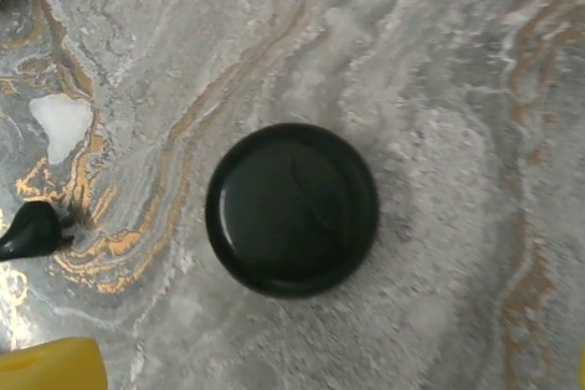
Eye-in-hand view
In image coordinates, the black earbud lies on the following side of the gripper: left.
Increasing the gripper's distance from the black charging case at pixel 293,209 requires a lateral move to the right.
